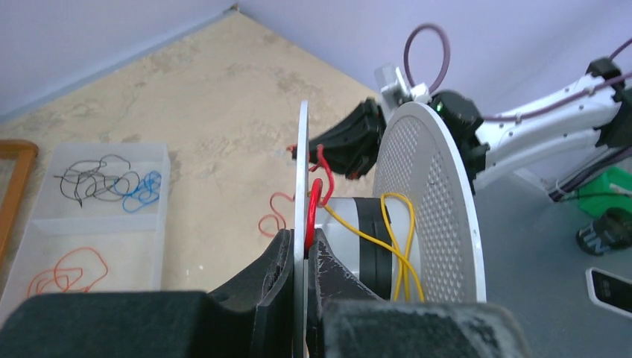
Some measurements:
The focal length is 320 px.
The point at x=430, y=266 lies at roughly 15 centimetres from the camera.
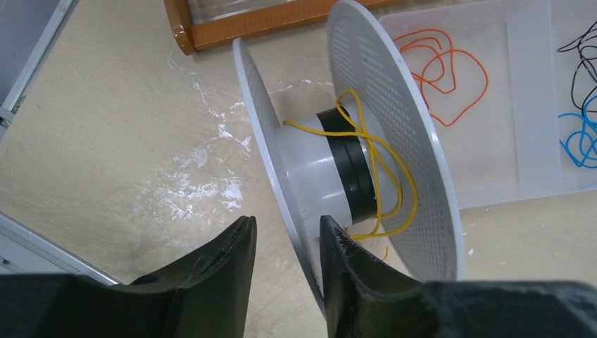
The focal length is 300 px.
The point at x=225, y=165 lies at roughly 31 centimetres from the camera.
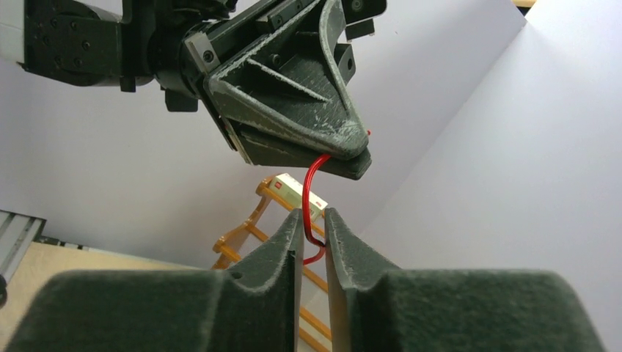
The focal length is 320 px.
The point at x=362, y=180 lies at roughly 86 centimetres from the camera.
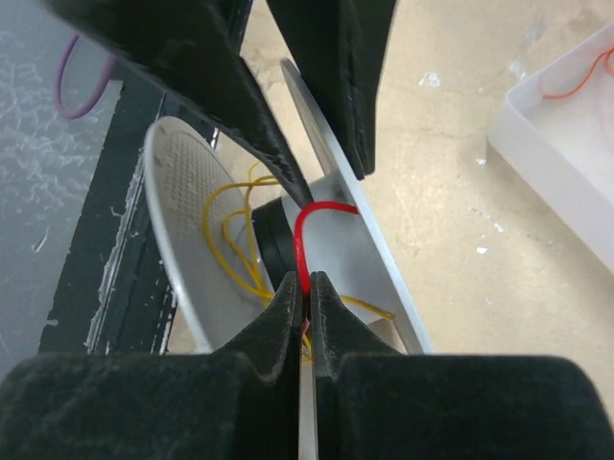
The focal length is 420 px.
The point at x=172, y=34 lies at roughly 8 centimetres from the camera.
